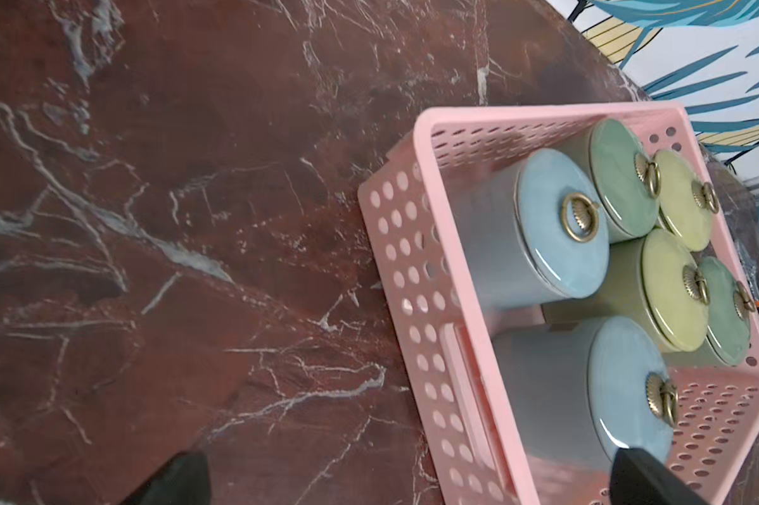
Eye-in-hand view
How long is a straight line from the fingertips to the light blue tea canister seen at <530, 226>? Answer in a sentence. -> Measured at the fingertips, my distance to the light blue tea canister seen at <530, 226> is 5.6 inches.
